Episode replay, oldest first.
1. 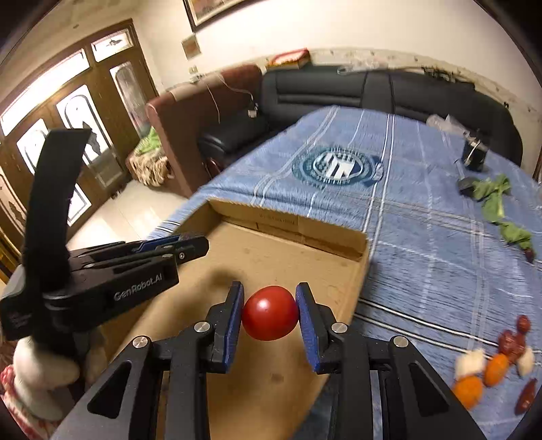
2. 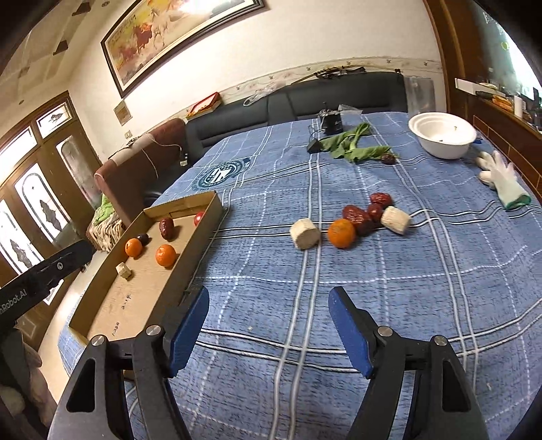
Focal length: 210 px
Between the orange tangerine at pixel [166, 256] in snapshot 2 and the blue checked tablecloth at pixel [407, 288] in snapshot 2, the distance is 293 mm.
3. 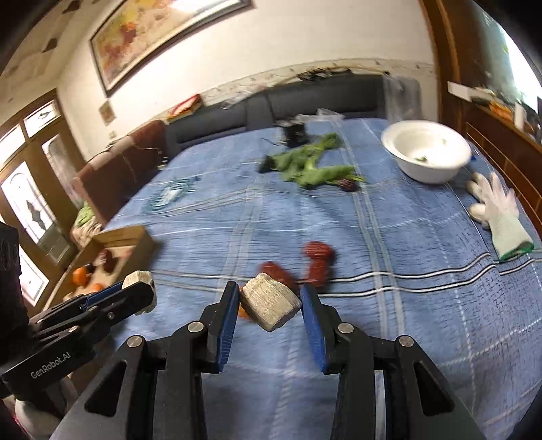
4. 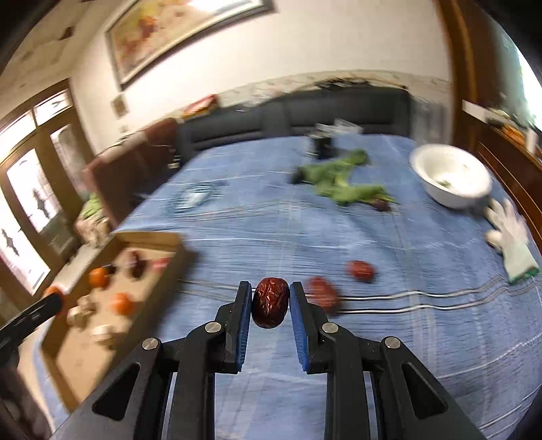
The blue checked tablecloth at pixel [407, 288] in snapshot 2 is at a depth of 156 mm.
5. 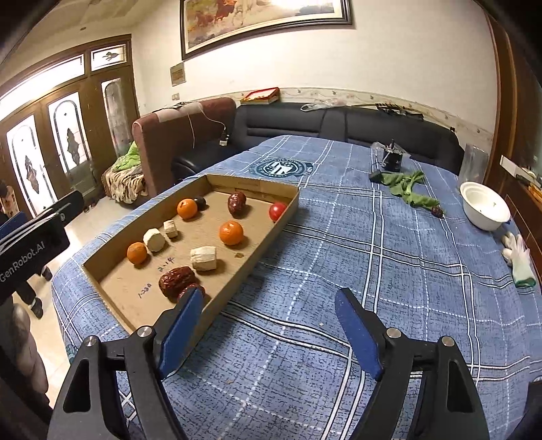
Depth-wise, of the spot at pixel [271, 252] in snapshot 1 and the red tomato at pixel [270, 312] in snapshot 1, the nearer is the red tomato at pixel [270, 312] in snapshot 1.
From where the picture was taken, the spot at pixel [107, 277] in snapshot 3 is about 267 mm away.
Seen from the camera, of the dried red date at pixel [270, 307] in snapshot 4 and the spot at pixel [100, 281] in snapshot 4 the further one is the spot at pixel [100, 281] in snapshot 4.
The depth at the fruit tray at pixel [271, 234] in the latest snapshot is 253 mm.
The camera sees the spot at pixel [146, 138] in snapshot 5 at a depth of 1178 mm.
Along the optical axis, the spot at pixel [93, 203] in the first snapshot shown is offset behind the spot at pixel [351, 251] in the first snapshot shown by 2022 mm.
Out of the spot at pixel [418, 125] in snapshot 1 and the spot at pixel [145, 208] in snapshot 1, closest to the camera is the spot at pixel [418, 125] in snapshot 1.
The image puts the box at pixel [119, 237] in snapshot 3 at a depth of 310 mm.
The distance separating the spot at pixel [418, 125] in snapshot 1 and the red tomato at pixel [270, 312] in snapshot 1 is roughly 581 mm.
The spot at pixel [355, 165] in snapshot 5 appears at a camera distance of 506 mm.
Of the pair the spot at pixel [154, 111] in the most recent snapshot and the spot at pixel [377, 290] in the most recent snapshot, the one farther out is the spot at pixel [154, 111] in the most recent snapshot.
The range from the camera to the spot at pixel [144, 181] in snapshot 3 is 1383 mm.
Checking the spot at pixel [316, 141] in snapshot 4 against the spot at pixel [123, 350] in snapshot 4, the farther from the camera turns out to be the spot at pixel [316, 141] in snapshot 4.
